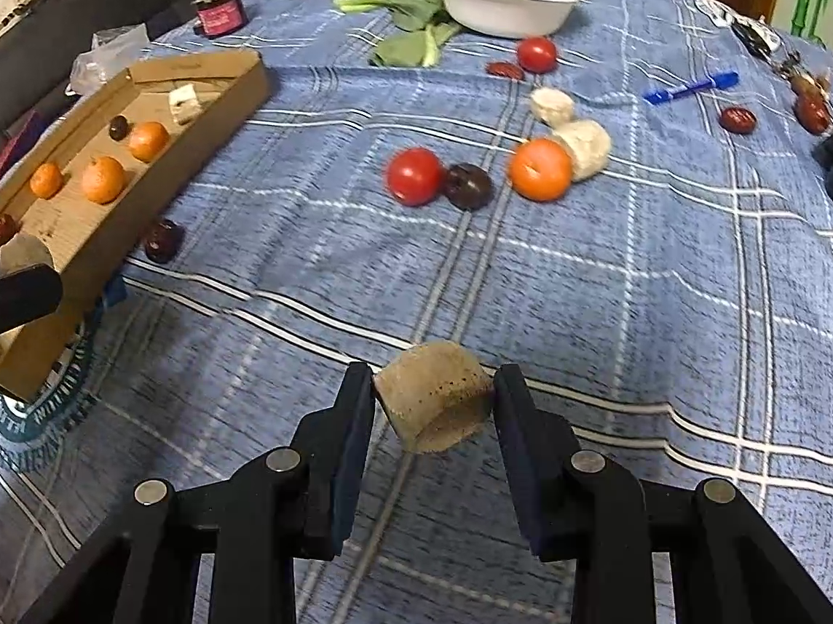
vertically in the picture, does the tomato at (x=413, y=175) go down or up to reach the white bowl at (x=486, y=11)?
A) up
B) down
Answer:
A
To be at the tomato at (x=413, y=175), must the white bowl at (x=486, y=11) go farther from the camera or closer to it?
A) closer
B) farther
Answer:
A
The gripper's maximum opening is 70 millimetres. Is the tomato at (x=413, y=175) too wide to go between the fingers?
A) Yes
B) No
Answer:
B
